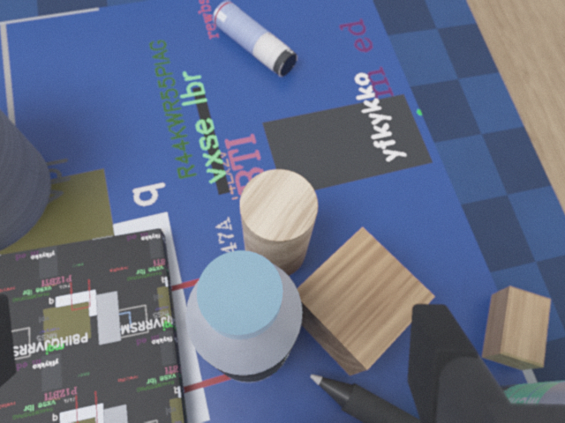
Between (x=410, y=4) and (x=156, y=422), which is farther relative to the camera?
(x=410, y=4)

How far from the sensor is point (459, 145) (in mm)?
359

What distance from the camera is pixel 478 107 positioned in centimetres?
37.2

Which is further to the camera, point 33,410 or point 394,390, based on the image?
point 394,390

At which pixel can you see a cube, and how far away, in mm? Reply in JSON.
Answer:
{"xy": [359, 302], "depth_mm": 257}

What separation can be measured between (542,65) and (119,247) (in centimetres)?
152.0

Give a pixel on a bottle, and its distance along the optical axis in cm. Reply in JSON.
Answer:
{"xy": [244, 313], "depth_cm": 16.9}

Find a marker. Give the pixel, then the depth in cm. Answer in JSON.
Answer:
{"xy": [363, 403], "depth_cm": 27.3}

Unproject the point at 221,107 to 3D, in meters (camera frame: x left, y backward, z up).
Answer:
(0.045, -0.363, 0.077)

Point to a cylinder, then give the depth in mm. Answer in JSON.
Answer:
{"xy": [278, 218], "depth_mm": 247}

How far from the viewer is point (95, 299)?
29.2cm

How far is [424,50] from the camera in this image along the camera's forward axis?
391 millimetres

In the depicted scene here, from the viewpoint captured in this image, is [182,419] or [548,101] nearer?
[182,419]

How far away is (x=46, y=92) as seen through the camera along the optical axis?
0.36 metres

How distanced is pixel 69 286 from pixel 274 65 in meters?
0.21

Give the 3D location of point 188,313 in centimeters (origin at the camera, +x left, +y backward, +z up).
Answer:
(3.9, -20.7, -4.3)

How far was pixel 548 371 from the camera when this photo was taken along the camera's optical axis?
0.30 metres

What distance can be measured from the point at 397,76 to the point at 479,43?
83 mm

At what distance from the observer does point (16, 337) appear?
0.928 ft

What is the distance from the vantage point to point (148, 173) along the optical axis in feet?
1.12

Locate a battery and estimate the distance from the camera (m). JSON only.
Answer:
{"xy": [254, 39], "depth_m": 0.363}

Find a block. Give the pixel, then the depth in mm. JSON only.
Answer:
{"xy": [516, 329], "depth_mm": 280}

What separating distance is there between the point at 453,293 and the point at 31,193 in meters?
0.28
